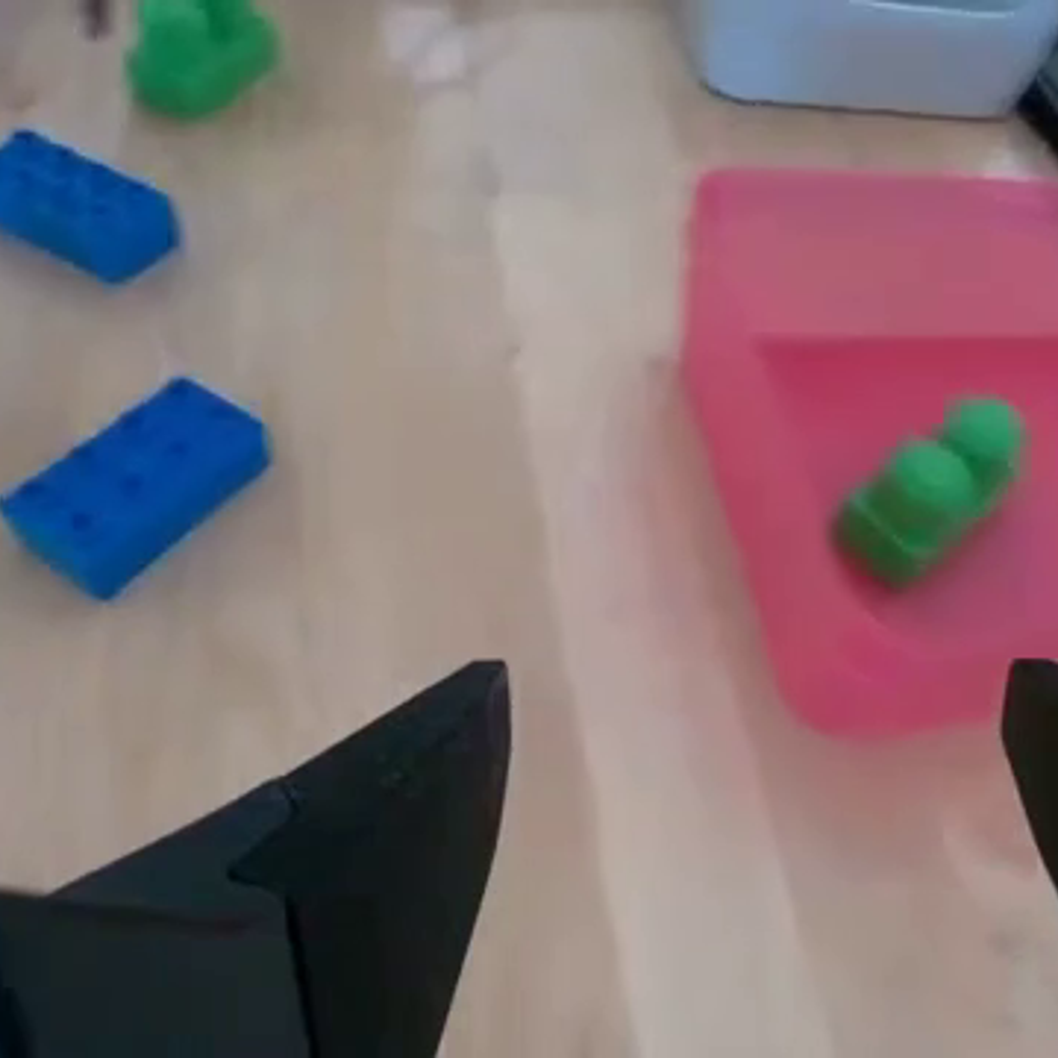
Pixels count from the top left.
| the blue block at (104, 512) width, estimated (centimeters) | 3.4 |
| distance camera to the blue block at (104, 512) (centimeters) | 24.1 |
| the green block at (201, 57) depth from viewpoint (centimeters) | 36.6 |
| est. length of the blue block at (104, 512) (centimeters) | 6.1 |
